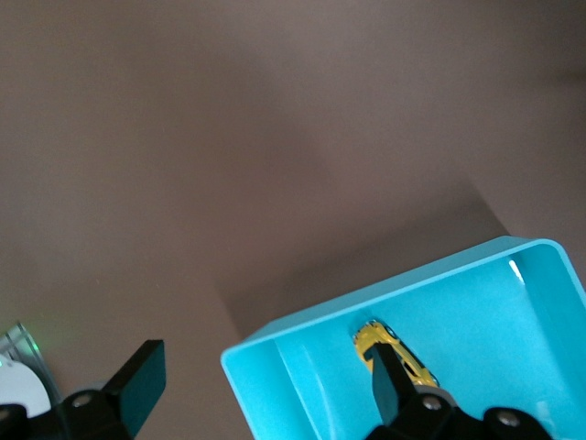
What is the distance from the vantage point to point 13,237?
58.8 cm

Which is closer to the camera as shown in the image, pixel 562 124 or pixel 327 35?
pixel 562 124

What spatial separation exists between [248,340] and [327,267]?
12.5 cm

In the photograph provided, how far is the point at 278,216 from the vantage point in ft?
1.43

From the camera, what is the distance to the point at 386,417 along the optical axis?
4.86 inches

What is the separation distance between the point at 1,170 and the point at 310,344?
1.883 ft

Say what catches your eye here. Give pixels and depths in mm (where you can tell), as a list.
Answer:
- turquoise bin (476, 275): 373 mm
- yellow beetle car (370, 336)

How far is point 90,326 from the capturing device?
55.5cm

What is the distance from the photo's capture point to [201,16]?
43.9cm

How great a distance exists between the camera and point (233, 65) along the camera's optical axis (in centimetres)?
43.3

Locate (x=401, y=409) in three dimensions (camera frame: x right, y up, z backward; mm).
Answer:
(33, -58, -109)

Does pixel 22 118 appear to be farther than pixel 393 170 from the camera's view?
Yes

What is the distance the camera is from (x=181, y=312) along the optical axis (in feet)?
1.63

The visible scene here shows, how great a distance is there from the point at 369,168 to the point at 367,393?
0.27 m

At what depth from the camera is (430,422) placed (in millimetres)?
96

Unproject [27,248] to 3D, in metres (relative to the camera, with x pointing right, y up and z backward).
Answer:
(-0.442, -0.045, -0.580)

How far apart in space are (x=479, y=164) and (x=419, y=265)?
122 mm

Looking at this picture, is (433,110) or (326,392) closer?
(433,110)
